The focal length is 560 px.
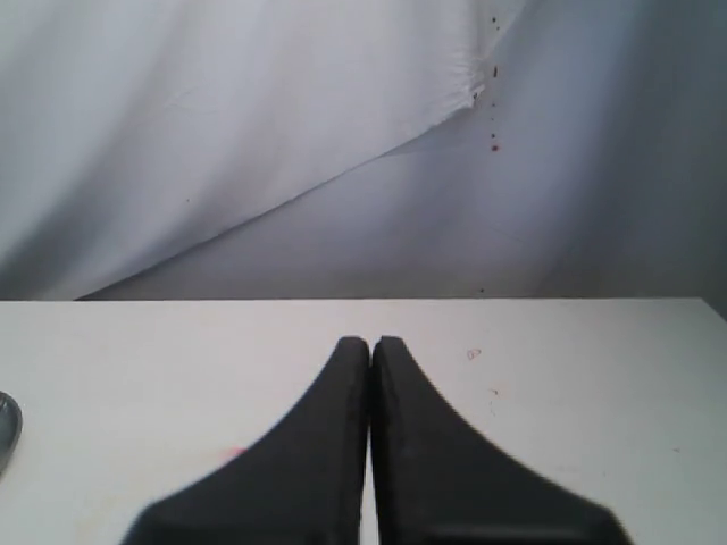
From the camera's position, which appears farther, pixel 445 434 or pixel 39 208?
pixel 39 208

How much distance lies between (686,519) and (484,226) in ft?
1.422

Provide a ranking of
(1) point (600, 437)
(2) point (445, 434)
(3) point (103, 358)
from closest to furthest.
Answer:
(2) point (445, 434) < (1) point (600, 437) < (3) point (103, 358)

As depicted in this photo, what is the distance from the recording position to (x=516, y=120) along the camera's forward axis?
0.698 metres

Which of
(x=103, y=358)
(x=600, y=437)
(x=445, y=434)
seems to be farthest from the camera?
(x=103, y=358)

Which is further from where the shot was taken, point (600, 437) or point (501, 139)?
point (501, 139)

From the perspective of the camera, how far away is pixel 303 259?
2.519 feet

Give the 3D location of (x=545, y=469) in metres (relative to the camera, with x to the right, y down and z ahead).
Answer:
(0.139, 0.167, 0.429)

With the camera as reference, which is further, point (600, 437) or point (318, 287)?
point (318, 287)

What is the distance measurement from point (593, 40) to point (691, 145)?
0.190 metres

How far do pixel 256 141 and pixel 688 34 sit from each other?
0.523m

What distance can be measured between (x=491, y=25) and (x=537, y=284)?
35.2 cm

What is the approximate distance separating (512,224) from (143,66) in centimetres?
49.9

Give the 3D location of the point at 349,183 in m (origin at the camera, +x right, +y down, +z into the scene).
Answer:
(-0.017, -0.086, 0.725)

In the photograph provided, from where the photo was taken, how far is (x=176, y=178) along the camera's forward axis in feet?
2.319

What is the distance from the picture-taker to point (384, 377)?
0.105 m

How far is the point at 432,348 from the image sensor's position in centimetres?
59.7

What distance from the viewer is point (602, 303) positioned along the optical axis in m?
0.683

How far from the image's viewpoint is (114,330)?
0.660m

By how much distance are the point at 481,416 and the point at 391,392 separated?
421mm

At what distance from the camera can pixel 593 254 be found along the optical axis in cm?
77.2

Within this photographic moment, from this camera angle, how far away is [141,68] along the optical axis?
652 millimetres

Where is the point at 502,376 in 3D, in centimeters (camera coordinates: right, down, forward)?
(13.7, 12.3, 54.7)
